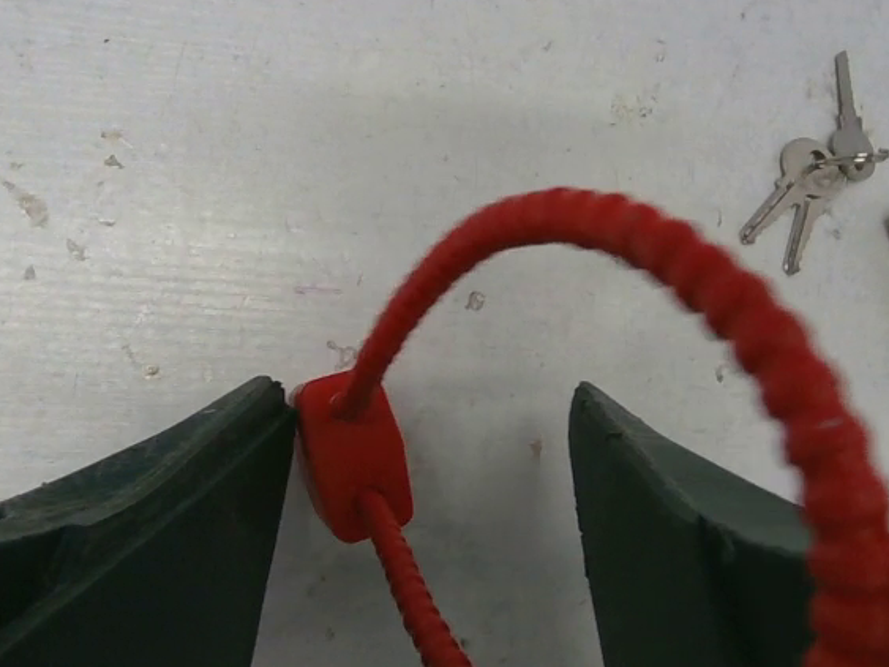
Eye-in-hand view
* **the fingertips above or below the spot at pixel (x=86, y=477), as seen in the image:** Above.
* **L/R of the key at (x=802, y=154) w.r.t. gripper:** Right.
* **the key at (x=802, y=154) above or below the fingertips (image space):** Above.
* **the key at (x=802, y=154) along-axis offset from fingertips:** 3.7 inches.
